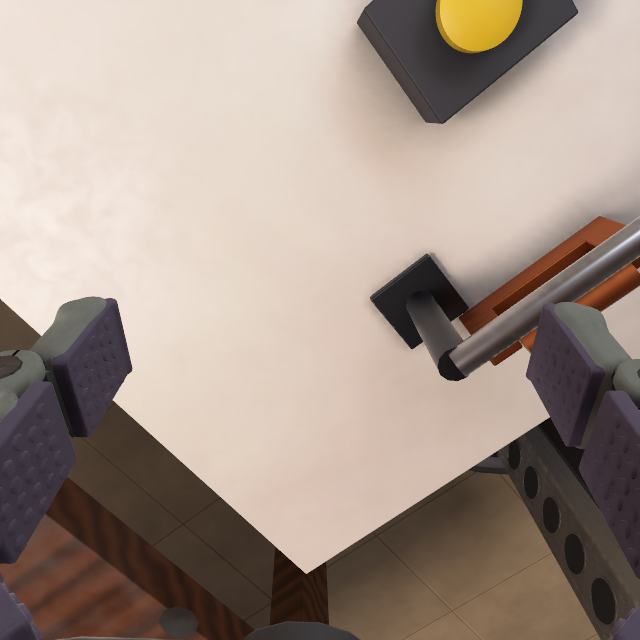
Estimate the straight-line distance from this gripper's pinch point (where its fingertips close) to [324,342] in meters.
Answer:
0.397

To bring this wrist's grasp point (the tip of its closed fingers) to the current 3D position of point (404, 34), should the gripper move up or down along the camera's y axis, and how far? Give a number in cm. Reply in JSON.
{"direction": "up", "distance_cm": 21.0}

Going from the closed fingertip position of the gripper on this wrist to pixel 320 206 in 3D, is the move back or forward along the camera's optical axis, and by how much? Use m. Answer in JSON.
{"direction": "forward", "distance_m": 0.347}

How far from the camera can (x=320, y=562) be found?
0.641 meters

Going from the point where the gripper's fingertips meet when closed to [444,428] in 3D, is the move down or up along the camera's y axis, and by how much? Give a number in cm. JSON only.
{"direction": "down", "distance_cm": 11.3}

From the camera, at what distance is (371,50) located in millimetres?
441

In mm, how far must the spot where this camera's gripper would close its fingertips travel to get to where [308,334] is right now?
393

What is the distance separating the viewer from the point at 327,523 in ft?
2.033

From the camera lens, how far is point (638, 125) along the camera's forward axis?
46.8 cm

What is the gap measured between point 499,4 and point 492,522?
150.6 cm

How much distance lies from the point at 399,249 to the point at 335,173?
93 millimetres

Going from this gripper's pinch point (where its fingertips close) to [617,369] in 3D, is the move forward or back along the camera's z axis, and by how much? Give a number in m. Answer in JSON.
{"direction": "back", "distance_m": 0.032}

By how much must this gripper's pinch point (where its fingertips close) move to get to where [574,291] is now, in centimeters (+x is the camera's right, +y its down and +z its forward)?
(17.1, -2.3, 22.2)

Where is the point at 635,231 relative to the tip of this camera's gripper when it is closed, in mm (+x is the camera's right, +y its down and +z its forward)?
(207, -63, 213)

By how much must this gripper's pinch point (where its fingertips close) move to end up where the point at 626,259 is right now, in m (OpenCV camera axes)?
(0.203, -0.044, 0.216)

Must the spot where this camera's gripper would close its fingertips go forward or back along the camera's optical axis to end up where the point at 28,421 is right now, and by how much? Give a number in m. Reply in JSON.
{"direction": "back", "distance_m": 0.041}

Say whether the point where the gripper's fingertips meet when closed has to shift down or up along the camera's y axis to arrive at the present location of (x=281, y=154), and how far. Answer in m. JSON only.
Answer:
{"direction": "up", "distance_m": 0.150}

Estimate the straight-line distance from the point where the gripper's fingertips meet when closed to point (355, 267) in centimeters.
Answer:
37.4

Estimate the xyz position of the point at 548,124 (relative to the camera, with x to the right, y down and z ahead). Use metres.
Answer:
(0.200, -0.171, 0.466)

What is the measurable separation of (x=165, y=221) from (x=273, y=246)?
0.101 m
